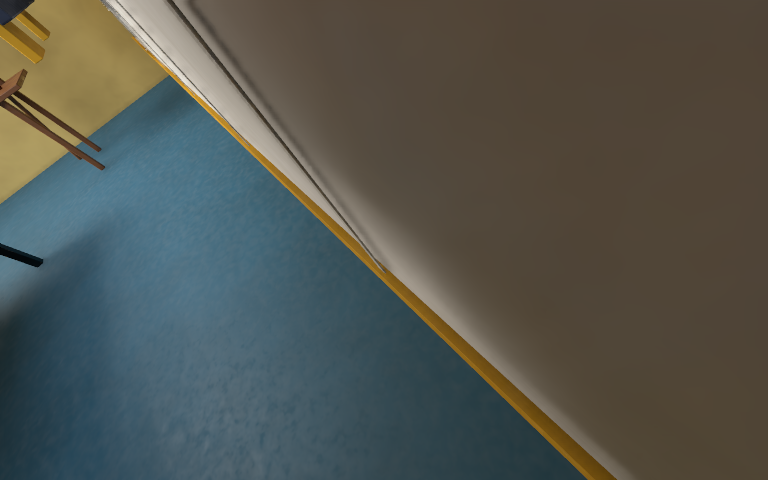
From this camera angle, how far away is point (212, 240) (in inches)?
74.69

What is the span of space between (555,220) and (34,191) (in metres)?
5.388

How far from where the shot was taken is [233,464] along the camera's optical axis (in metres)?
1.145

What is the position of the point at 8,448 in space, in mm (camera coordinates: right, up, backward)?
(-1953, -1085, -1584)

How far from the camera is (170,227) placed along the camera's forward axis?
7.019 feet

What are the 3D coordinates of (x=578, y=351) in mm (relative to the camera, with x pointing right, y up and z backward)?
(106, -61, -167)

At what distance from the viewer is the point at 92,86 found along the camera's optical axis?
3.704 metres

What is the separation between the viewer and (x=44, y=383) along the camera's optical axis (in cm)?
174.9

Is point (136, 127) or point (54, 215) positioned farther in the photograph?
point (136, 127)

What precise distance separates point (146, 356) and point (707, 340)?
2.082 metres

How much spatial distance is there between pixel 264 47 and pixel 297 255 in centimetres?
145.7

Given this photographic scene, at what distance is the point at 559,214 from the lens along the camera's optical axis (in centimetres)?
9.3

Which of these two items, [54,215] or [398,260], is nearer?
[398,260]

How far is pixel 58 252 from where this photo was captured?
2.532 metres

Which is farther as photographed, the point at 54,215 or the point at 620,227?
the point at 54,215

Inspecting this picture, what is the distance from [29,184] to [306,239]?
14.816 feet

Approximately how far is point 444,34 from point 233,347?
162.3 centimetres

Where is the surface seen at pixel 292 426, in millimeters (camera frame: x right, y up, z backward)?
(-343, -700, -1143)

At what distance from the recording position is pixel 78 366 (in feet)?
5.656

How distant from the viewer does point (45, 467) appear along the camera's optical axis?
1.439 metres

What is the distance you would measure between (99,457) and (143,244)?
1.295 m

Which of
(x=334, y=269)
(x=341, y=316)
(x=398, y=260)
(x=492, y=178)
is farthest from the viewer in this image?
(x=334, y=269)

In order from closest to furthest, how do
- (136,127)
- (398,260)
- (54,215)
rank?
(398,260)
(54,215)
(136,127)
